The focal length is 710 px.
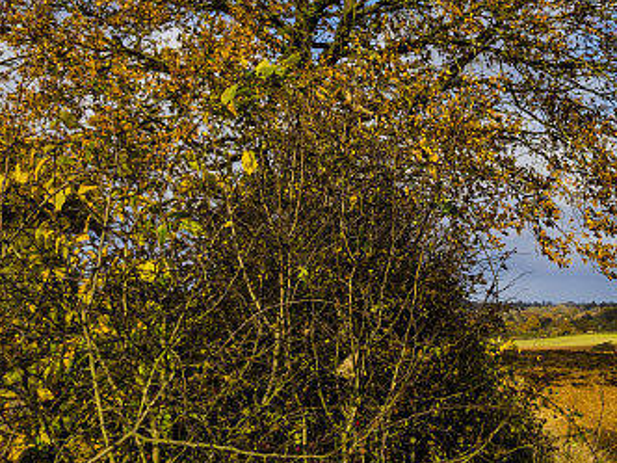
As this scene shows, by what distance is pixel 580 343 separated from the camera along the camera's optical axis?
28.0 m

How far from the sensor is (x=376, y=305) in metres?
4.44

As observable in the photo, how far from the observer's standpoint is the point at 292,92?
502 cm

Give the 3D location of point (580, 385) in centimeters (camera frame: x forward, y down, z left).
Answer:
(1348, 290, -521)

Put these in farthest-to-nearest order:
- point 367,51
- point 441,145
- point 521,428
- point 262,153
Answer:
point 367,51 > point 441,145 > point 521,428 > point 262,153

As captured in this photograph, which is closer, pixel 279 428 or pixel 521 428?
pixel 279 428

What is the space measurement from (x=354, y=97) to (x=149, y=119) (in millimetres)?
3853

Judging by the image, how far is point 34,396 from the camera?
156 inches

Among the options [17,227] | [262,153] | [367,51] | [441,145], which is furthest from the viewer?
[367,51]

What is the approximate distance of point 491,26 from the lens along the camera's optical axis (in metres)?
10.8

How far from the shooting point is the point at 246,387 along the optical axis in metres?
4.26

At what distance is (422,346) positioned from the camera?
183 inches

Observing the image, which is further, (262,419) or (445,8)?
(445,8)

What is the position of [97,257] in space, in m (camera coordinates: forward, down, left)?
(4.12, 0.11, 1.11)

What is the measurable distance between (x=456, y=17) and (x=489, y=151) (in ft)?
7.46

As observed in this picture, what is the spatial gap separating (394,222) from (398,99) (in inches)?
141

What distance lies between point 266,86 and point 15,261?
6.26ft

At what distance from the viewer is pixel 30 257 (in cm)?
400

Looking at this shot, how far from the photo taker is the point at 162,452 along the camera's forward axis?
13.8 ft

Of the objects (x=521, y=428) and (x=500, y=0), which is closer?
(x=521, y=428)

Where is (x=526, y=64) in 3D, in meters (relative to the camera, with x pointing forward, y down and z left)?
(11.80, -2.92, -3.82)

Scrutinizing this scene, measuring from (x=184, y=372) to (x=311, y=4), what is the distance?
8.35 m

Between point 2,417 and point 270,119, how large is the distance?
227 cm
